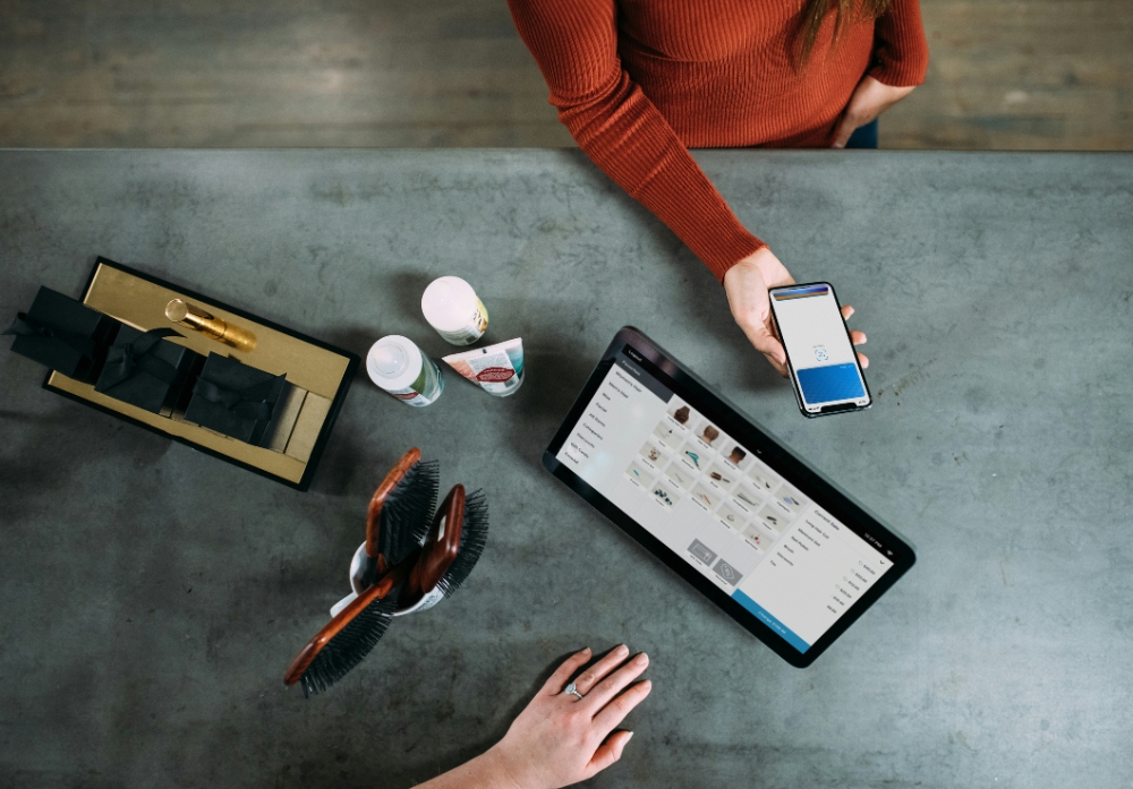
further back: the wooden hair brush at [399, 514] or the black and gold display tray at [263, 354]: the black and gold display tray
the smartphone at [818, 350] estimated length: 0.15 m
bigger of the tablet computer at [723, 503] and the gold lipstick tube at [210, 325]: the tablet computer
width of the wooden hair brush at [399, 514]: 0.06 m
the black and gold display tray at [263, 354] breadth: 0.17 m
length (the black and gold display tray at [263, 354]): 0.33 m
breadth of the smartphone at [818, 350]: 0.07 m
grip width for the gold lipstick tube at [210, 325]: 0.02 m
